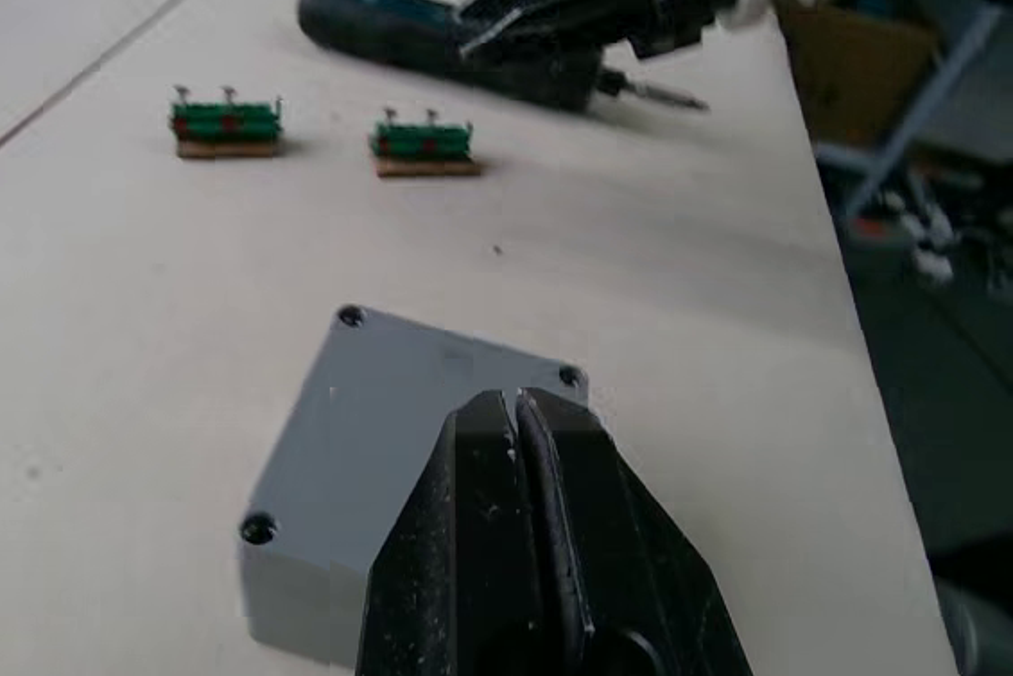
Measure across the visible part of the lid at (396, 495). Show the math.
Real span: about 9.4 cm
Opposite edges: (318, 661), (472, 335)
Span in the image = sqrt((472 - 318)^2 + (661 - 335)^2) = 361 px
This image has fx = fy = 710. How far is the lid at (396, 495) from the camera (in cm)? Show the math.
Depth = focal length * real span / span in the image = 710 * 9.4 / 361 = 18.5 cm
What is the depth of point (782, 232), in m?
0.35
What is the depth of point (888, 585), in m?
0.23
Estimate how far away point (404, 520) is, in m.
0.07
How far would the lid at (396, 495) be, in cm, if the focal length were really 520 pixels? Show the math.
Depth = focal length * real span / span in the image = 520 * 9.4 / 361 = 13.5 cm
